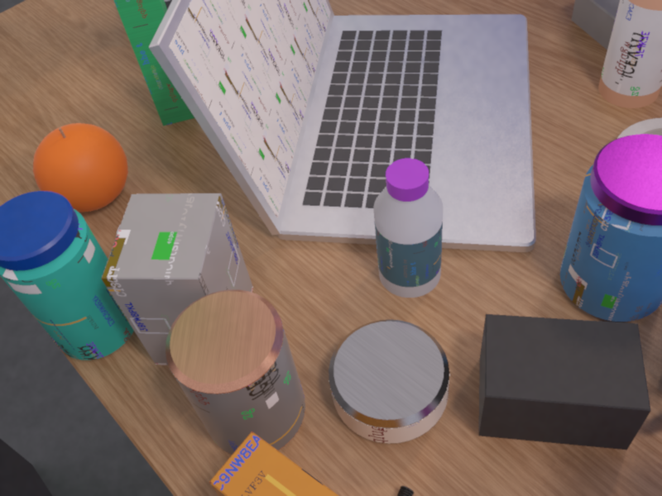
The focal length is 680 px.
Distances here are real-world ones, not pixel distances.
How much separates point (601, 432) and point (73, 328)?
1.237 ft

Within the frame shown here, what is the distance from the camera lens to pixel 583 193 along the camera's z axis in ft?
1.520

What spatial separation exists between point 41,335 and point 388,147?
4.289 ft

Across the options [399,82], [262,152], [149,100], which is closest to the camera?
[262,152]

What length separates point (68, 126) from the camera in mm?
617

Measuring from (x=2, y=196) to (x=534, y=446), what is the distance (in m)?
0.546

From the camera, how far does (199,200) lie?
480mm

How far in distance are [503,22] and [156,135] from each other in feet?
1.296

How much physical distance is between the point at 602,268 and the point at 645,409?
0.106 metres

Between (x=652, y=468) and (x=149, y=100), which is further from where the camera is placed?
(x=149, y=100)

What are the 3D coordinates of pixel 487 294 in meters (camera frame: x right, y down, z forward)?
(0.126, 0.038, 0.547)

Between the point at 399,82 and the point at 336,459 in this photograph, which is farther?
the point at 399,82

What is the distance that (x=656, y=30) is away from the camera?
593mm

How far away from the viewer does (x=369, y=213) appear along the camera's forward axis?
0.597 m

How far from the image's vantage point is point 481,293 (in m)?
0.548

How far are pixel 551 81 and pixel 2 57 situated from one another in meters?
0.644

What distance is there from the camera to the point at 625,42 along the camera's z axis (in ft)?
2.021

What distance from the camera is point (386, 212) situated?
19.34 inches

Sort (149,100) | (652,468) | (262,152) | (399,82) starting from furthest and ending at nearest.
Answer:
1. (149,100)
2. (399,82)
3. (262,152)
4. (652,468)

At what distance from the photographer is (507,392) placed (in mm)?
427

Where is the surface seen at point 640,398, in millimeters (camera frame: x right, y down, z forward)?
(189, 92, 415)

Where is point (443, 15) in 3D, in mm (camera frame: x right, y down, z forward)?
(126, -263, 768)
